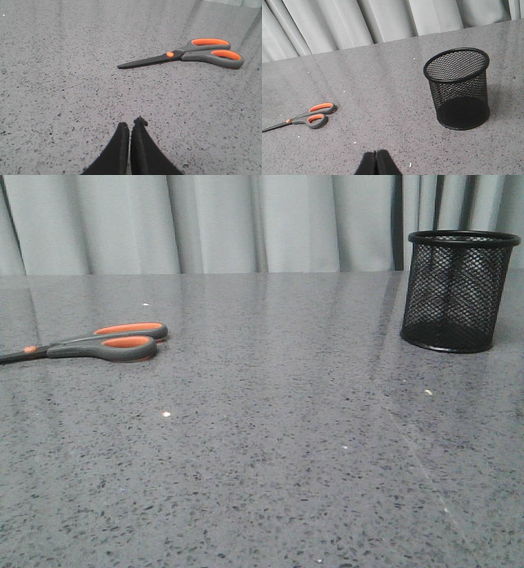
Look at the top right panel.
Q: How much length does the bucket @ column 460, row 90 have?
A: Approx. 126 mm.
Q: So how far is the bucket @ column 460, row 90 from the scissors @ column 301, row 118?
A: Approx. 365 mm.
